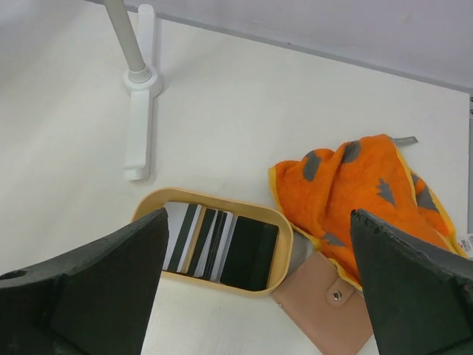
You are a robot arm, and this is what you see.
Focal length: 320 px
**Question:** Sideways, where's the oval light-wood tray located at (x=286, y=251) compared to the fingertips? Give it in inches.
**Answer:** 1.2 to the right

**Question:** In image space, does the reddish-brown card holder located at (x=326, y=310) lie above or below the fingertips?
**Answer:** below

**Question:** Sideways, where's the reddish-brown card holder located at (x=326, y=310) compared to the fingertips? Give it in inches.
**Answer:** 2.9 to the right

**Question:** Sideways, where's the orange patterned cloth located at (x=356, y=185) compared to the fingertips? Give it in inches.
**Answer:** 4.7 to the right

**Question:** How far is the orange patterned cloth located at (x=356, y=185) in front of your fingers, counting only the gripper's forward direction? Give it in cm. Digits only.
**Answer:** 16.3

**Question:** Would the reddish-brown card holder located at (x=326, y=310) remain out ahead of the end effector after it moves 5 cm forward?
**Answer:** no

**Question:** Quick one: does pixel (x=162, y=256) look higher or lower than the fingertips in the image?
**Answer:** lower

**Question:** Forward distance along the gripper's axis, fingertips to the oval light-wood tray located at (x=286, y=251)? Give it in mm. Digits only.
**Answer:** 94

